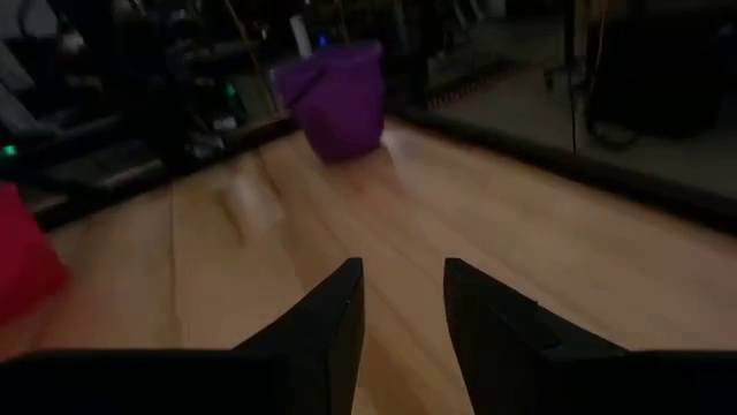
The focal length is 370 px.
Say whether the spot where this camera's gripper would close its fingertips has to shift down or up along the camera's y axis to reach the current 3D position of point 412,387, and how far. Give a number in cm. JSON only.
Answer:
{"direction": "down", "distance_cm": 8.7}

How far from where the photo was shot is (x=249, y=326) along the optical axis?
299 millimetres

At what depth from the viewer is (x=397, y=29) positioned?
4.451 m

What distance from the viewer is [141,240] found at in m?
0.489

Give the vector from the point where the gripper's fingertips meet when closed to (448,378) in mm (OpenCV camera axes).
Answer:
(35, 81, 110)

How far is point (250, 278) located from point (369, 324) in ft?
0.470

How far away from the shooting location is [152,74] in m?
0.479

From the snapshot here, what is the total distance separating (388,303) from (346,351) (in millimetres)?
214

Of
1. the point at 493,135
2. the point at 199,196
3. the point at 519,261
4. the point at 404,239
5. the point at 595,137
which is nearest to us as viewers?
the point at 519,261

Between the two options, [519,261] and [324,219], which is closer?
[519,261]

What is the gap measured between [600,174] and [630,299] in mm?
150

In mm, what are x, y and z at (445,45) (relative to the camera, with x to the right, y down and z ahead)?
(887, -1979, 4507)

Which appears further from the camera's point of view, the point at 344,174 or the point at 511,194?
the point at 344,174

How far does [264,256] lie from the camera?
0.381 m

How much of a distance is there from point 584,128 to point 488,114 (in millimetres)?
768

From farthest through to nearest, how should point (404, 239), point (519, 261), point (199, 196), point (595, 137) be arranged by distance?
1. point (595, 137)
2. point (199, 196)
3. point (404, 239)
4. point (519, 261)

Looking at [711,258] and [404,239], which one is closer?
[711,258]

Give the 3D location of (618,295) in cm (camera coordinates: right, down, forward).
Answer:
(15.9, 5.5, 23.8)

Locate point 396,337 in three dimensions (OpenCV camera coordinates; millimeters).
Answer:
(17, 87, 255)

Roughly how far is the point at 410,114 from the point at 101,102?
0.426 m

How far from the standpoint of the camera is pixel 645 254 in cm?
26.2

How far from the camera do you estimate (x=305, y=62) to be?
0.577 meters

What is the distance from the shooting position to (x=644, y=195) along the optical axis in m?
0.313

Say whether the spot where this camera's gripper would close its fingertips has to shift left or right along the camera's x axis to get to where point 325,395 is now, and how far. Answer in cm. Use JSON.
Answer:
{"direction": "left", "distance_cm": 1.8}

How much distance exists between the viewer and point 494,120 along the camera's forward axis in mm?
2764

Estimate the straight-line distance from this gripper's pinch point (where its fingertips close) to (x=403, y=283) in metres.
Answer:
0.193

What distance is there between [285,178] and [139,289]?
0.767ft
